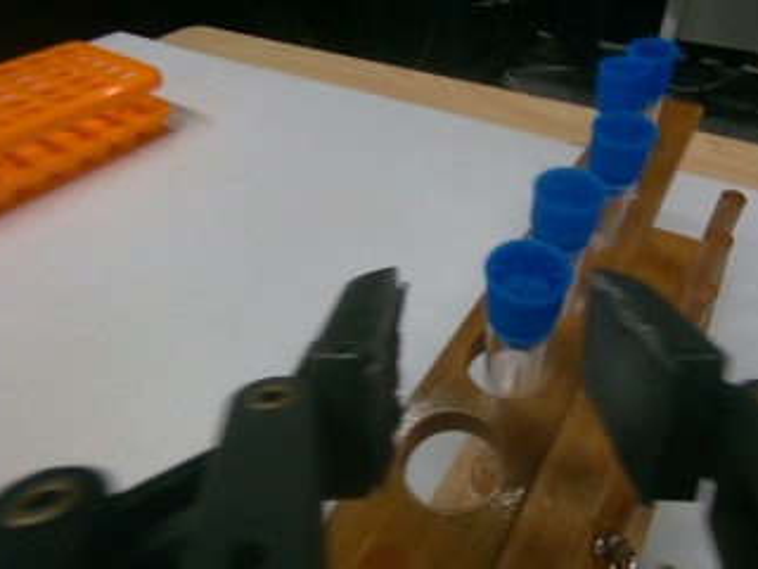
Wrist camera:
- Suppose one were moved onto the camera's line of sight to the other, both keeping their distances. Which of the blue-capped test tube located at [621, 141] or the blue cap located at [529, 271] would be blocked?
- the blue-capped test tube
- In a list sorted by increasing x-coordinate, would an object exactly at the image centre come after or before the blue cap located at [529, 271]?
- before
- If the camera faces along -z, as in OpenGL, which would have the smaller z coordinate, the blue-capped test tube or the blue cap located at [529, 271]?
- the blue-capped test tube
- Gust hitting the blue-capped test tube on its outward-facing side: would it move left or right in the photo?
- left
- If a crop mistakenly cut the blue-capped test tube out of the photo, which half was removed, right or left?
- right
